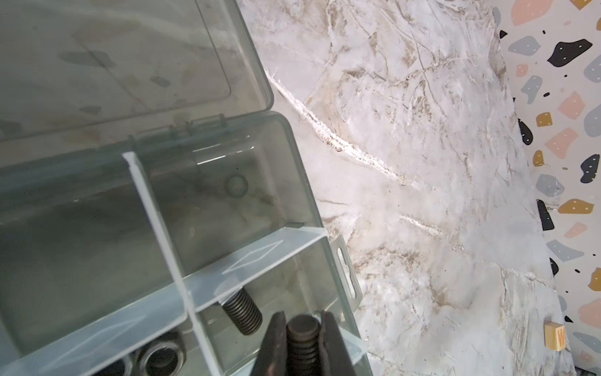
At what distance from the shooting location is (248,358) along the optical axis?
162 millimetres

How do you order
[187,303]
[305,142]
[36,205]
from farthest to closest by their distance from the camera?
[305,142]
[36,205]
[187,303]

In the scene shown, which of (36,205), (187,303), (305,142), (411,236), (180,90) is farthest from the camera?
(411,236)

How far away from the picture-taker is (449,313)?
257 mm

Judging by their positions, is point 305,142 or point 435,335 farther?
point 435,335

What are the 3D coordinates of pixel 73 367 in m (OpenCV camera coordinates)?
(-0.086, 0.064, 0.094)

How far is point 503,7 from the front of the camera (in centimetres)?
39.9

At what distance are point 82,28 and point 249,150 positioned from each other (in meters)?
0.107

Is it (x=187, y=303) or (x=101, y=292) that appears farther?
(x=101, y=292)

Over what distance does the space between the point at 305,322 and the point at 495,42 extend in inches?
18.24

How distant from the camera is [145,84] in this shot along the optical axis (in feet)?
0.488

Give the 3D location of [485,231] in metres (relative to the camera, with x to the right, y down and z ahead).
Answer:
(0.234, 0.051, 0.301)

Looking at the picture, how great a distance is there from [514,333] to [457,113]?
0.280 meters

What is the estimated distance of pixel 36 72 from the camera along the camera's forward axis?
128mm

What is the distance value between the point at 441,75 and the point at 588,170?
0.307 metres

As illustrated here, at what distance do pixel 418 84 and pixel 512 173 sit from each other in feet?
0.700

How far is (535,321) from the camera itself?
341mm

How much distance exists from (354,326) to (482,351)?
0.665 feet

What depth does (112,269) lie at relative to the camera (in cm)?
13.4

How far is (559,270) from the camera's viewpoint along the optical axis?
0.430m

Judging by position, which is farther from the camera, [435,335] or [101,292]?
[435,335]

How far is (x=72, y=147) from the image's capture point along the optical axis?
5.16 inches

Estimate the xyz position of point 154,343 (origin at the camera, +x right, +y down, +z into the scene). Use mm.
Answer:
(-77, 77, 131)
